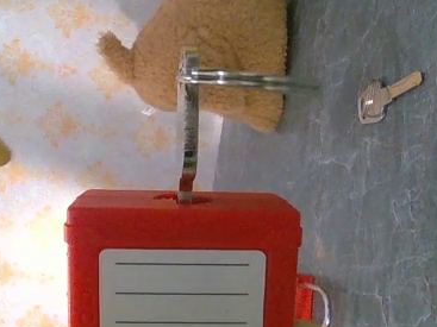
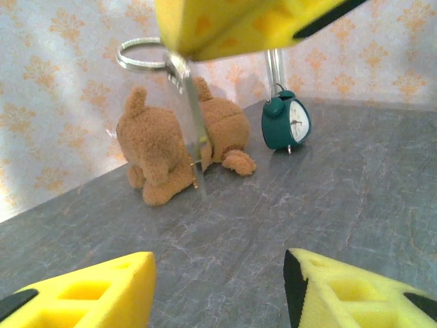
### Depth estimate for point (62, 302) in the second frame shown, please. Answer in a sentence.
Measured from the camera, point (62, 302) in the second frame shown is 0.061m away.

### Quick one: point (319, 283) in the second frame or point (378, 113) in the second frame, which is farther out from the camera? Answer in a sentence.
Comparing how far point (378, 113) in the second frame and point (319, 283) in the second frame are from the camera, the farther is point (378, 113) in the second frame.

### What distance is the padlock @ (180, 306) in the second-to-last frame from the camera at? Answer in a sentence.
The padlock @ (180, 306) in the second-to-last frame lies at roughly 0.074m from the camera.

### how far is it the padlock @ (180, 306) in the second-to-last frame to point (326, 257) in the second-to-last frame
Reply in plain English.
Straight-line distance, the padlock @ (180, 306) in the second-to-last frame to point (326, 257) in the second-to-last frame: 0.253m.

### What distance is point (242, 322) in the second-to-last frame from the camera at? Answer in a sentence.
The camera is separated from point (242, 322) in the second-to-last frame by 0.076m.

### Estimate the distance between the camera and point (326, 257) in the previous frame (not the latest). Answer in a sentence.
Looking through the camera, point (326, 257) in the previous frame (not the latest) is about 0.312m away.

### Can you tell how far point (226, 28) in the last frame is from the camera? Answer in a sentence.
From where the picture was taken, point (226, 28) in the last frame is about 0.073m away.

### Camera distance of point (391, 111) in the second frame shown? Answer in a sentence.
The photo places point (391, 111) in the second frame shown at a depth of 0.523m.

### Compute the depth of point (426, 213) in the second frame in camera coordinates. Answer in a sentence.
From where the picture was taken, point (426, 213) in the second frame is about 0.280m away.

